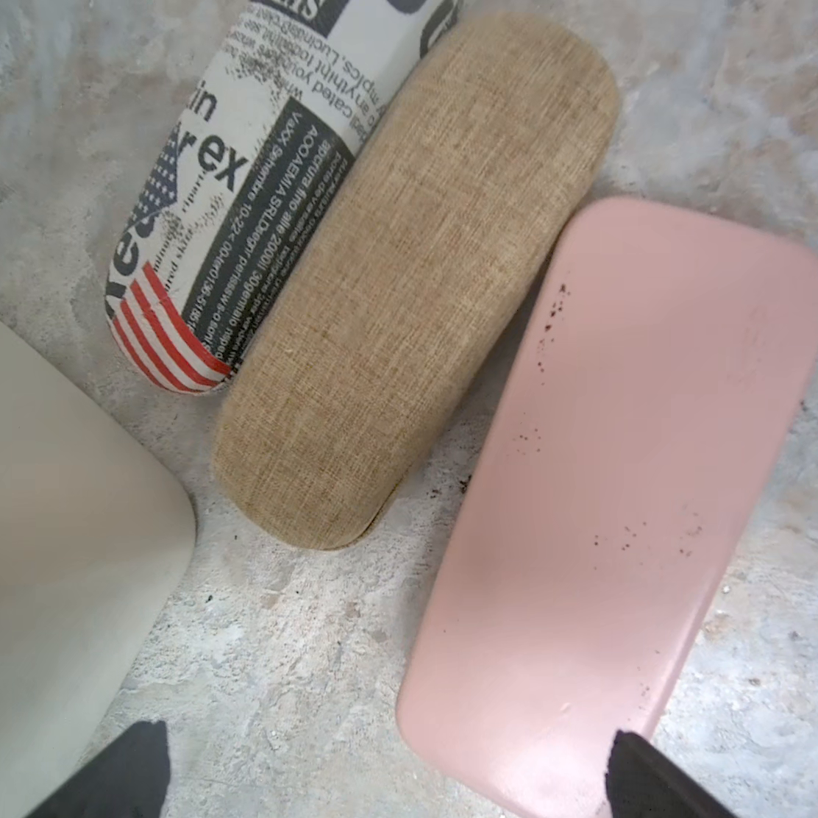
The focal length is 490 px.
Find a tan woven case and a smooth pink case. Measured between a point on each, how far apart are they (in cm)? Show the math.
Tan woven case: at (458, 198), depth: about 12.3 cm
Smooth pink case: at (679, 323), depth: about 12.1 cm
Difference in the image plane: about 6.2 cm
Depth difference = 12.3 - 12.1 = 0.2 cm
Straight-line distance = sqrt(difference in the image plane^2 + depth difference^2) = sqrt(6.2^2 + 0.2^2) = 6.2 cm
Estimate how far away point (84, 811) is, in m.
0.066
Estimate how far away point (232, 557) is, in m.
0.194
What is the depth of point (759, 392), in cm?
11.9
